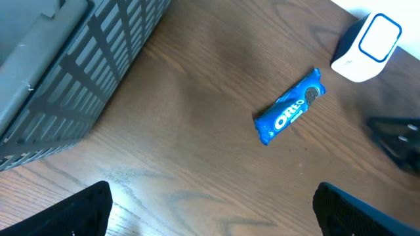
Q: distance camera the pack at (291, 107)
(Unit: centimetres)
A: roughly 41.1 cm
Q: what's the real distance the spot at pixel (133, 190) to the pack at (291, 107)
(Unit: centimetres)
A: roughly 32.7 cm
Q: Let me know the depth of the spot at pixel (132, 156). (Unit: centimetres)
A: roughly 37.5 cm
